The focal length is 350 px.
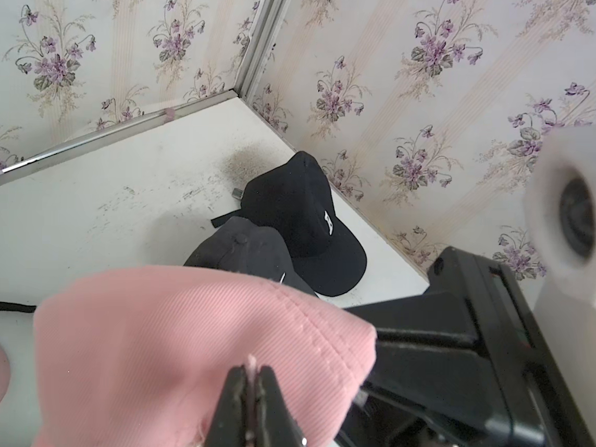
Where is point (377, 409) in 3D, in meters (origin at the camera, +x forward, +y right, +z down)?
(0.147, 0.029, 0.066)

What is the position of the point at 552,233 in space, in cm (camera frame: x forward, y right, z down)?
(9.7, 6.2, 0.1)

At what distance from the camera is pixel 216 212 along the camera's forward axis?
0.59 meters

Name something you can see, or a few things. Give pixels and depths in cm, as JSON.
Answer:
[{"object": "pink cap", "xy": [170, 364], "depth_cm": 11.1}]

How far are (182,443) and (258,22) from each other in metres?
0.78

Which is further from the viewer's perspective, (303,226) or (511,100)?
(511,100)

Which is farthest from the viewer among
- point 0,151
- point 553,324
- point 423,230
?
point 423,230

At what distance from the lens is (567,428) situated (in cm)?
12.0

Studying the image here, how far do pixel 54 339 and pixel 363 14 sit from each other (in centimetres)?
69.2

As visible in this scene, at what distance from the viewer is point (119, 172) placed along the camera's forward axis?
543 millimetres

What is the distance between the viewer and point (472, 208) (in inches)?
27.91

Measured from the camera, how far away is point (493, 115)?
2.030 ft

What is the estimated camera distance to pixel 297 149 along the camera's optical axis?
2.830 feet

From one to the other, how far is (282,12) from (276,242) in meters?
0.49

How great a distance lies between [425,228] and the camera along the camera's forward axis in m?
0.78

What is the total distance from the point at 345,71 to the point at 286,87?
151 mm

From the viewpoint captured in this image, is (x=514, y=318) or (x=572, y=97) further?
(x=572, y=97)

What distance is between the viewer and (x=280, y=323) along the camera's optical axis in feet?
0.39
